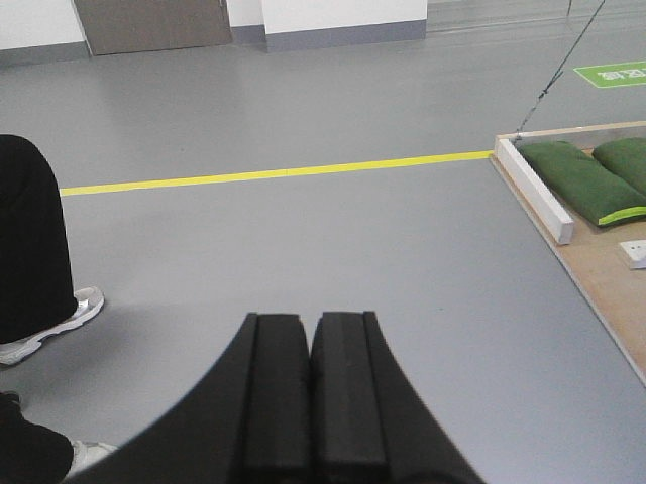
- camera-nearest of the spot at pixel (95, 373) and the spot at pixel (402, 150): the spot at pixel (95, 373)
- the spot at pixel (605, 364) camera distance: 1.10 m
- the spot at pixel (186, 147) z distance from camera: 2.15 m
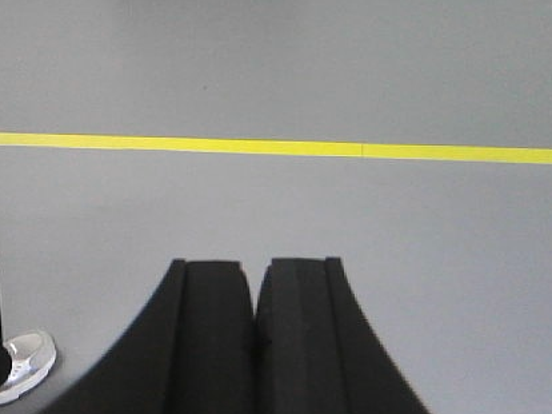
- camera-nearest of the spot at pixel (458, 179) and the spot at pixel (134, 99): the spot at pixel (458, 179)
- the spot at pixel (527, 147) camera distance: 1.52 m
- the spot at pixel (440, 102) z distance from camera: 1.68 m
